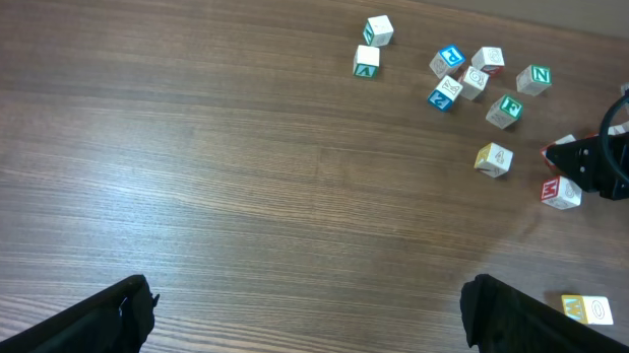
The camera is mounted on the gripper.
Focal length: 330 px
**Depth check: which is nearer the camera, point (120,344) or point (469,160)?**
point (120,344)

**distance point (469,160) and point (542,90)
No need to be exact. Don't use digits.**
seven inches

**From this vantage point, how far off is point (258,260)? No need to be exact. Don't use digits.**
fifteen inches

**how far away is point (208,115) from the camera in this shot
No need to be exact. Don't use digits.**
seventeen inches

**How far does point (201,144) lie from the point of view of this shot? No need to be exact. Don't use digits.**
sixteen inches

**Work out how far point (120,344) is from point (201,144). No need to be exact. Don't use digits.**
fourteen inches

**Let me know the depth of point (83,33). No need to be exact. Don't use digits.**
eighteen inches

